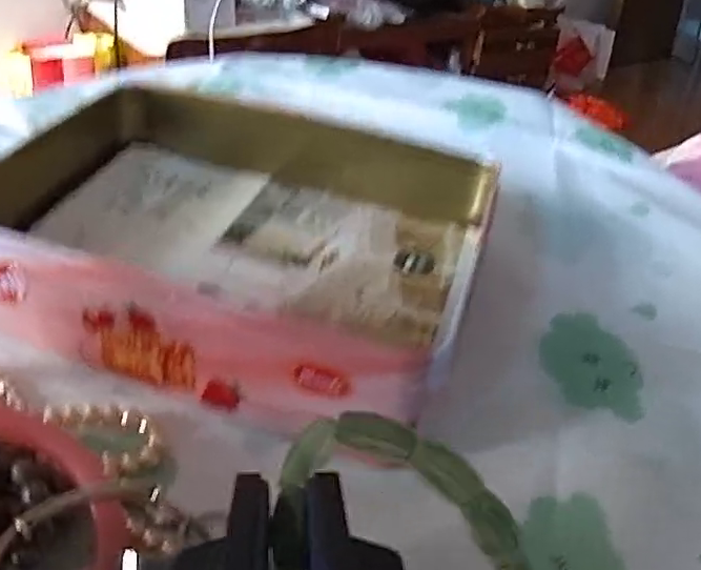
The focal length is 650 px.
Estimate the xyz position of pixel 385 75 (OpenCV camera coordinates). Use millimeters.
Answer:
(28, -156, 462)

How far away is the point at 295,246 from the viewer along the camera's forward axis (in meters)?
0.288

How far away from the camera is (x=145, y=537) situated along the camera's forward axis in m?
0.162

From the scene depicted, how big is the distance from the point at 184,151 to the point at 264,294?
12.0 cm

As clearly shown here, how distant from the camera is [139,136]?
1.094 feet

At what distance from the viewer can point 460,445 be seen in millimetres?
209

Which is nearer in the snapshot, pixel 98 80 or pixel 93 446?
pixel 93 446

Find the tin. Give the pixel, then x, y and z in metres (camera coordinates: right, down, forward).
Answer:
(193,336), at (-0.047, 0.015, 0.191)

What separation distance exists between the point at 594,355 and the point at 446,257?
0.081 meters

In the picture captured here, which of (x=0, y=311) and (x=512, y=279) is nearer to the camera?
(x=0, y=311)

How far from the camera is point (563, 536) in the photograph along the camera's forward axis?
0.182m

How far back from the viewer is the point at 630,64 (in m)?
3.194

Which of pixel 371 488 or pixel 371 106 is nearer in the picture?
pixel 371 488

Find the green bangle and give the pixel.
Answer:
(467, 506)

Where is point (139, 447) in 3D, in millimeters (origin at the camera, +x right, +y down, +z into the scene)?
(-65, 50, 188)

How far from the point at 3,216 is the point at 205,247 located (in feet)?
0.301

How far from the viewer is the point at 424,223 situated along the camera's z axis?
1.024 ft

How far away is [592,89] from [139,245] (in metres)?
2.746

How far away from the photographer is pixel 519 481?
0.198 m
